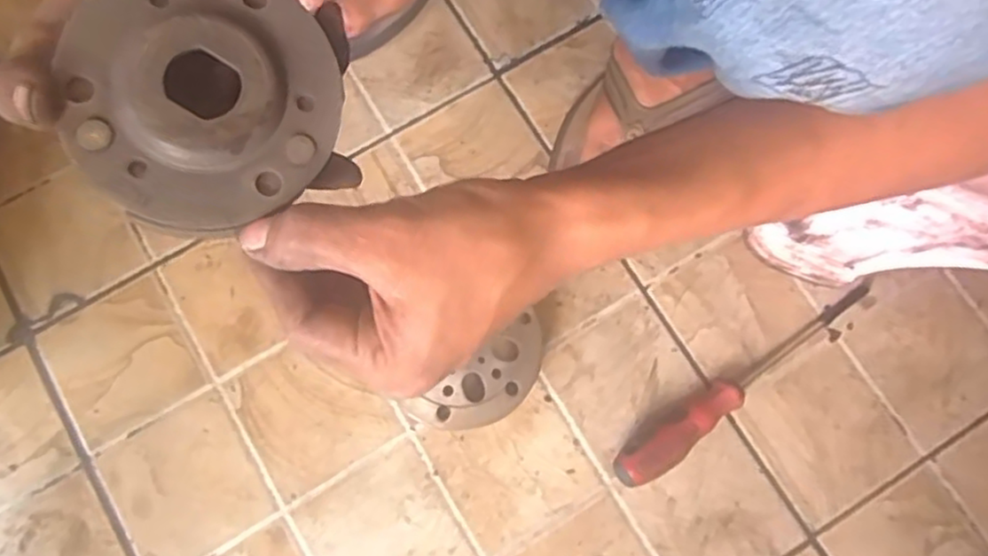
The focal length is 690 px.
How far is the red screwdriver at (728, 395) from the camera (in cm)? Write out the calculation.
Opposite edges: (617, 478), (868, 278)
Physical size parallel to the image plane ≈ 22.2 cm
Size in the image = √((868 − 617)² + (478 − 278)²) = 321 px
Depth = focal length × physical size / size in the image = 690 × 22.2 / 321 = 47.7 cm
